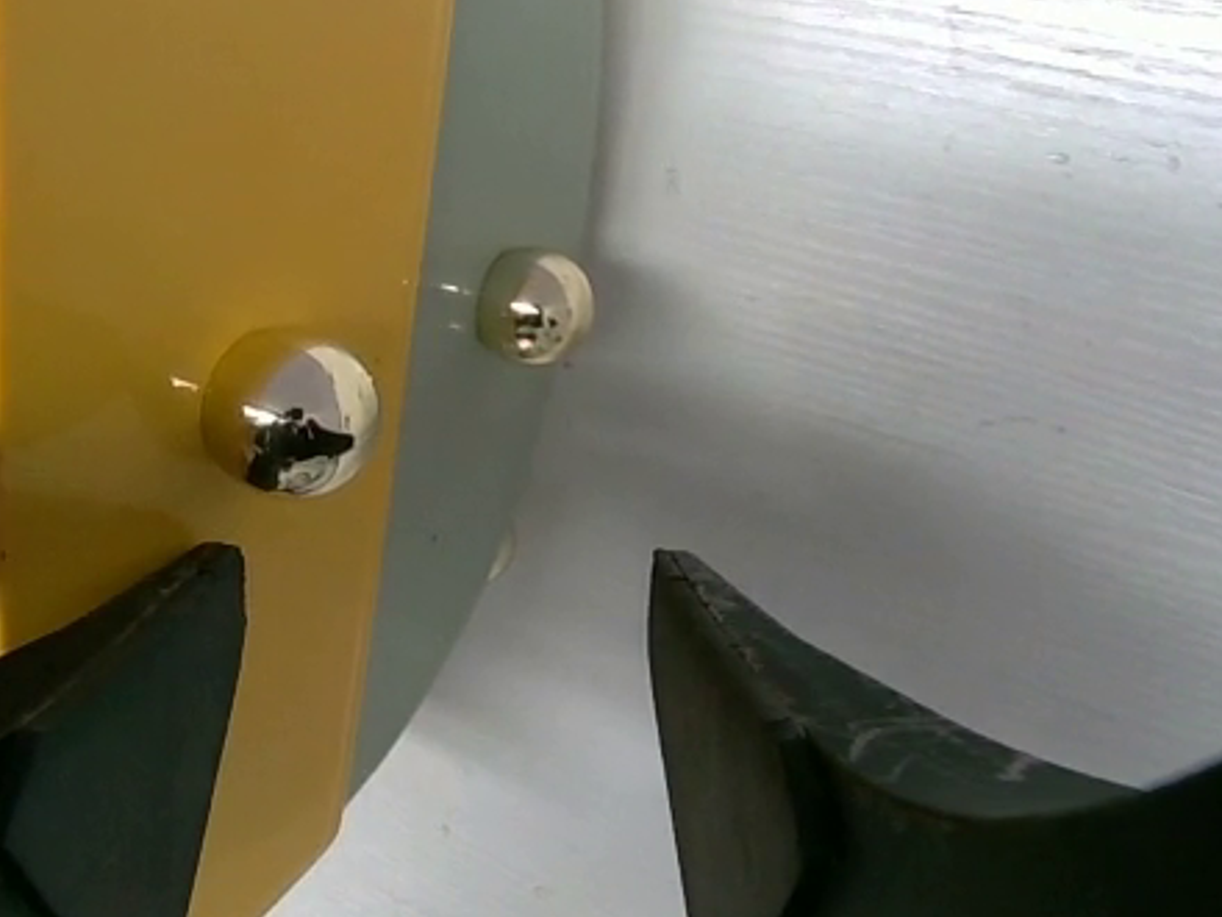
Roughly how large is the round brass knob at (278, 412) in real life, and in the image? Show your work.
Physical size ≈ 2.3 cm
Edge pixels: (202, 400), (375, 428)
Apparent size = √((375 - 202)² + (428 - 400)²) = 175 px
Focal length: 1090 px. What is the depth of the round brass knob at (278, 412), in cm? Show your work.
Distance = focal length · physical size / apparent size = 1090 · 2.3 / 175 = 14.3 cm
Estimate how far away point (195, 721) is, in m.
0.128
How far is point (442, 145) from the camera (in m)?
0.182
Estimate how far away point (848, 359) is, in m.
0.241
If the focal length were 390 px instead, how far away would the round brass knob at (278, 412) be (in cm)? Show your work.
Distance = focal length · physical size / apparent size = 390 · 2.3 / 175 = 5.1 cm
